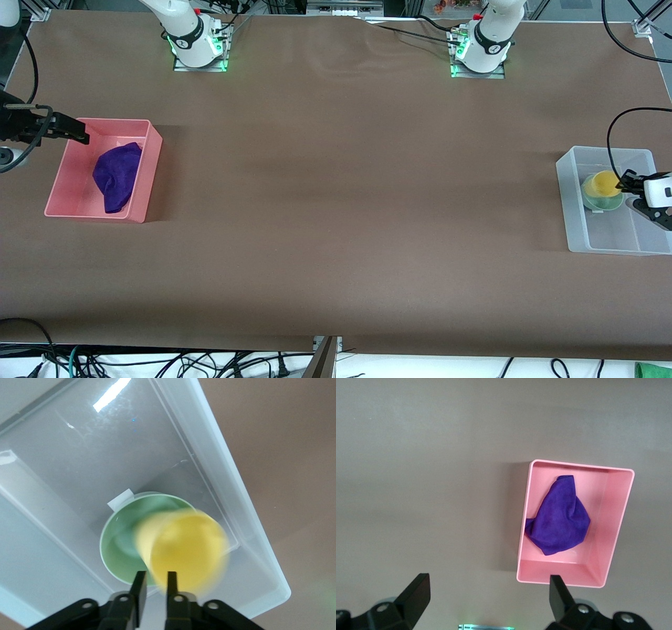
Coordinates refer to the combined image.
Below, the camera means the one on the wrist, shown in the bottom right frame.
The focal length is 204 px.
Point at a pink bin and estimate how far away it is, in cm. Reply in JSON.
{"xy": [572, 575], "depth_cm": 58.3}
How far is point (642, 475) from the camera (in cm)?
56.4
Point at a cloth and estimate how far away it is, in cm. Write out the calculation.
Pixel: (558, 517)
Endpoints: (541, 502), (585, 535)
Apparent size = sqrt((585 - 541)^2 + (535 - 502)^2) = 55 px
Physical size ≈ 16.0 cm
Depth = focal length * physical size / apparent size = 204 * 16.0 / 55 = 59.3 cm
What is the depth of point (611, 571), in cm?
64.4
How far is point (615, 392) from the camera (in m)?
0.509
